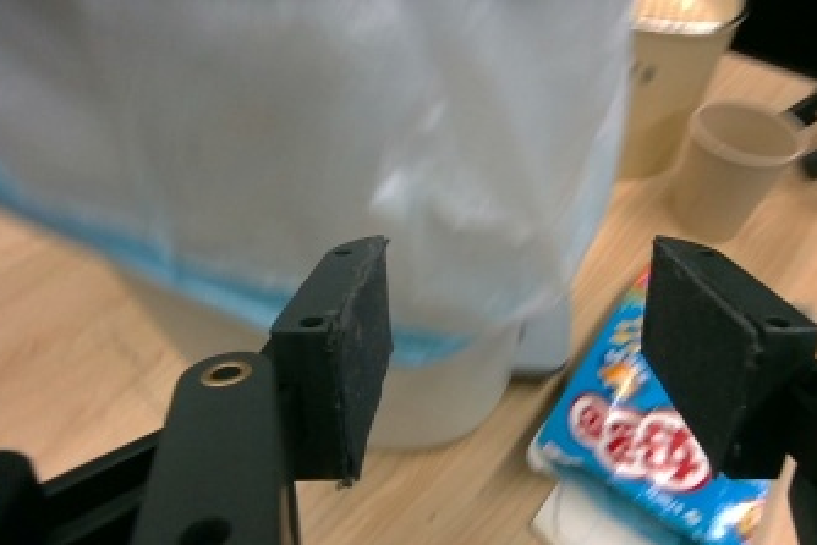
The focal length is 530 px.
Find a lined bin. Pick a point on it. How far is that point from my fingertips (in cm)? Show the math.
Where the fingertips would meet: at (529, 303), depth: about 11.2 cm
Lined bin: at (331, 147), depth: about 12.0 cm
Ahead = object depth - fingertip depth = 12.0 - 11.2 = 0.8 cm
Right of the fingertips: about -4.4 cm
Down from the fingertips: about -3.5 cm
Straight-line distance = sqrt(ahead^2 + right^2 + down^2) = sqrt(0.8^2 + (-4.4)^2 + (-3.5)^2) = 5.7 cm
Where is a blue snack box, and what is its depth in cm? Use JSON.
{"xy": [646, 450], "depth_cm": 26.7}
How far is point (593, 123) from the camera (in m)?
0.145
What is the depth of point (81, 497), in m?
0.065
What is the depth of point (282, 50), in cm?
10.4
